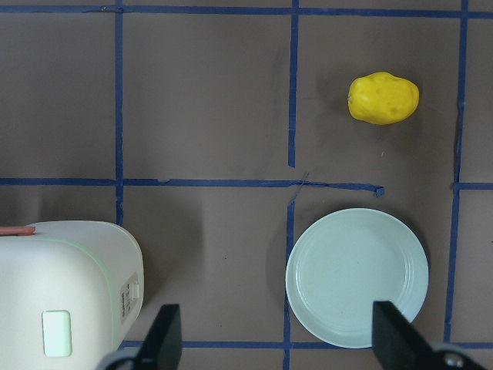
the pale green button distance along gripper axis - 16.1 centimetres
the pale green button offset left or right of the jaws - Left by 19.0 centimetres
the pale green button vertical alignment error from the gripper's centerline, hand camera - Down by 10.0 centimetres
